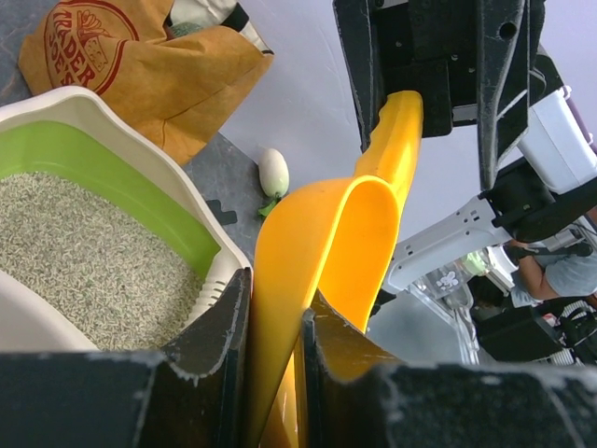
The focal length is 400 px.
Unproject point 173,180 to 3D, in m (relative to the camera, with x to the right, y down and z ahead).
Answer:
(-0.152, -0.052, 0.481)

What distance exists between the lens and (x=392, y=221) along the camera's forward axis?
6.62 inches

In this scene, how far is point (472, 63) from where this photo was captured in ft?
0.827

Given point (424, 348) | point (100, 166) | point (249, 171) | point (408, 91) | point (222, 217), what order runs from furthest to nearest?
point (424, 348) → point (249, 171) → point (222, 217) → point (100, 166) → point (408, 91)

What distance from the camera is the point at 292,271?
0.115m

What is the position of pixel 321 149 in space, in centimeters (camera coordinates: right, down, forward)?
(4.9, -16.3, 88.9)

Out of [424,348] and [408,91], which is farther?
[424,348]

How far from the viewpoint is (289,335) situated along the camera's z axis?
3.98 inches

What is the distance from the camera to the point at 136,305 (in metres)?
0.465

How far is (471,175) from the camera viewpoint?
2.951 feet

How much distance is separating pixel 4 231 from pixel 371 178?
0.438 m

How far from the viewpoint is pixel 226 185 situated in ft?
2.468

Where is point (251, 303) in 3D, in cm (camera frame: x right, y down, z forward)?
(-1.4, 2.3, 11.7)

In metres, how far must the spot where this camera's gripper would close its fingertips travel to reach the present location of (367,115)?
0.127

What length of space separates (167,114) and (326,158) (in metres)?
0.425

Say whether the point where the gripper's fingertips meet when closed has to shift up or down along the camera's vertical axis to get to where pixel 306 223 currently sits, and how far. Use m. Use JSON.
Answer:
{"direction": "up", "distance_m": 0.019}

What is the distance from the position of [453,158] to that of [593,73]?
276mm

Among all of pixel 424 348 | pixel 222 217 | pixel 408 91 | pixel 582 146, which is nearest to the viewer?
pixel 408 91

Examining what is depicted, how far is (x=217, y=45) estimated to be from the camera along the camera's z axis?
0.464 metres

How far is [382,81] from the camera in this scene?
25.5 centimetres

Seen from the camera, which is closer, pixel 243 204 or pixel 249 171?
pixel 243 204

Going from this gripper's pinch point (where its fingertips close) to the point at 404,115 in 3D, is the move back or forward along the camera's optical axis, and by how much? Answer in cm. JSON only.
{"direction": "forward", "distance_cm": 8.0}

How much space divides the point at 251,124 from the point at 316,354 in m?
0.829

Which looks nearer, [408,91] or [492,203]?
[408,91]

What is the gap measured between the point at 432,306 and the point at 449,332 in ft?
0.260

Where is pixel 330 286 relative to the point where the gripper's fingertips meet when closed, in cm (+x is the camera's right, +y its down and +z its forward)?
(2.2, 0.6, 1.5)

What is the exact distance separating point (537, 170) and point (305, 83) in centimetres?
47.2
